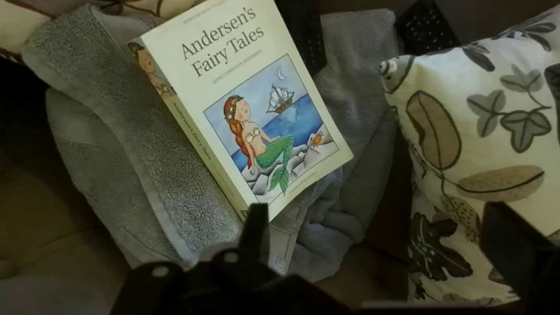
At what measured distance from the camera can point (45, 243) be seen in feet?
1.29

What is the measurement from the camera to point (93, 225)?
1.399 ft

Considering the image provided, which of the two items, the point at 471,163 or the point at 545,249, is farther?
the point at 471,163

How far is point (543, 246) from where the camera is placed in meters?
0.12

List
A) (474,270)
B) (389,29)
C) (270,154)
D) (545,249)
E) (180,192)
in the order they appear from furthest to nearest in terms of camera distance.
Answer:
(389,29), (474,270), (270,154), (180,192), (545,249)

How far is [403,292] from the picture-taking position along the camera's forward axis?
60.6 cm

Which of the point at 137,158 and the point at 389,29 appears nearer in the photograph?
the point at 137,158

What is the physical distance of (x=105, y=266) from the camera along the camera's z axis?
396 mm

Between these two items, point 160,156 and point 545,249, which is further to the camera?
point 160,156

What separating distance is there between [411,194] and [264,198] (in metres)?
0.31

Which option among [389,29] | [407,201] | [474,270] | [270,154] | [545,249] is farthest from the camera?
[407,201]

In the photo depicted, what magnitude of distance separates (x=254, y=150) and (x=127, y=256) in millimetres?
150

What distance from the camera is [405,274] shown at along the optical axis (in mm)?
633

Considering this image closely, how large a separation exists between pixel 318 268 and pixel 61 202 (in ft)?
1.02

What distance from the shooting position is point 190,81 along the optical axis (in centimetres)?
32.4

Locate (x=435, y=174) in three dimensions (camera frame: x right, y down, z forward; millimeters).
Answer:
(160, 18, 401)

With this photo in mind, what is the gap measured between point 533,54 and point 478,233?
18.6 cm

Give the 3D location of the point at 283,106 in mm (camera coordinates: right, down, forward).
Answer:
(3, -49, 381)

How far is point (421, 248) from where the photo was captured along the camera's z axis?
511 millimetres

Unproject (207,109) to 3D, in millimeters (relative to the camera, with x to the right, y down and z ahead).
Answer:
(-60, -40, 335)

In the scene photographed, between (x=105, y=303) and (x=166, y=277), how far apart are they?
309 millimetres

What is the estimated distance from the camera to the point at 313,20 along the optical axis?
44.1cm

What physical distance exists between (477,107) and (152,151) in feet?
0.95
